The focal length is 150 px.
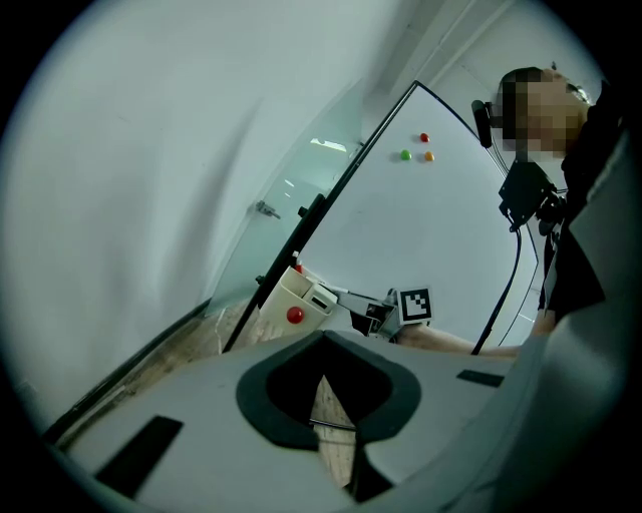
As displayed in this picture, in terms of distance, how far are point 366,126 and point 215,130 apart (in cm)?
184.1

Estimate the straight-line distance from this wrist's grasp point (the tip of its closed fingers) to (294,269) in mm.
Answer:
215

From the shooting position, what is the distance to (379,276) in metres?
0.368

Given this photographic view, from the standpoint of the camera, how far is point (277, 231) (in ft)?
4.095

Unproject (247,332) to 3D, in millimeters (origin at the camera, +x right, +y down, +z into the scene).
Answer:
(-638, 689, 1187)

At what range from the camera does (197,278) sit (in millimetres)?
762

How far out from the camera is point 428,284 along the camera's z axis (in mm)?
373

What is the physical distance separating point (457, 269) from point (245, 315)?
641 millimetres

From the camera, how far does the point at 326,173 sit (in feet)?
4.562

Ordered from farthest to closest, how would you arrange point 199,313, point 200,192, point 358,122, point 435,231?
1. point 358,122
2. point 199,313
3. point 200,192
4. point 435,231

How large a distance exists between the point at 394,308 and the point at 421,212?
27.1cm

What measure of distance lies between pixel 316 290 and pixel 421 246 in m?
0.306

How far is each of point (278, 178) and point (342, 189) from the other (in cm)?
78.7

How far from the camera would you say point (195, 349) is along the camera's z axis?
28.40 inches

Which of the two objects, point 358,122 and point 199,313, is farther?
point 358,122

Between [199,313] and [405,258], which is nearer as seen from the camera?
[405,258]

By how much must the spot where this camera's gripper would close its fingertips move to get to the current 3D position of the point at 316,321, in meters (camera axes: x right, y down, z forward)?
(-0.013, 0.072, 0.162)

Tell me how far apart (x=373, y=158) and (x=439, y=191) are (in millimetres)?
212

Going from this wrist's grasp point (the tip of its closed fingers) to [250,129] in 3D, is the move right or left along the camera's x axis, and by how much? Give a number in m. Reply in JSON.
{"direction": "left", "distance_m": 0.286}

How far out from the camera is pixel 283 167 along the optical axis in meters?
0.927

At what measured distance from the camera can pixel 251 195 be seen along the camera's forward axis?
2.763ft

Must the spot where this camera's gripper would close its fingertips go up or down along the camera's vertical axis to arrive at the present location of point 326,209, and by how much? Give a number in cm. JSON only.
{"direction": "up", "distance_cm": 15.9}

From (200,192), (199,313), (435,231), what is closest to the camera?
(435,231)

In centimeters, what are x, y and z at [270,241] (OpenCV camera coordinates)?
(-41.6, -11.1, 125.6)

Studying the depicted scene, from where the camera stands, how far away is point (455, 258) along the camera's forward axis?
1.194 ft

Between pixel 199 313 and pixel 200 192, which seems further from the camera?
pixel 199 313

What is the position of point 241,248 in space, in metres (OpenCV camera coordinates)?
(-0.557, -0.043, 1.013)
